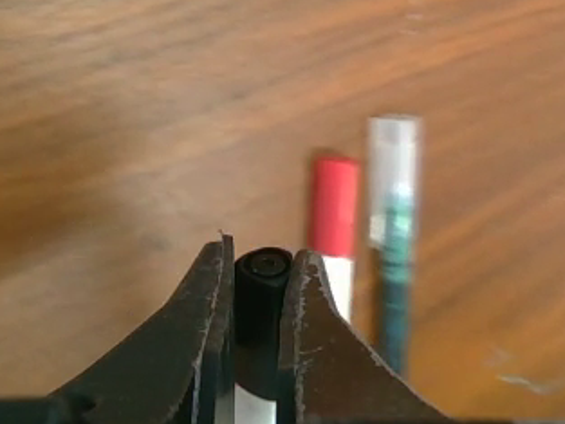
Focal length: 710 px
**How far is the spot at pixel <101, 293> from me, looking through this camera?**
19.7 cm

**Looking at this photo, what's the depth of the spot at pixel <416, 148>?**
23.7 cm

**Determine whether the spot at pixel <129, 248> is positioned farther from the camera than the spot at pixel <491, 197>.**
no

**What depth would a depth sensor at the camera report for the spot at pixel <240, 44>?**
19.6 cm

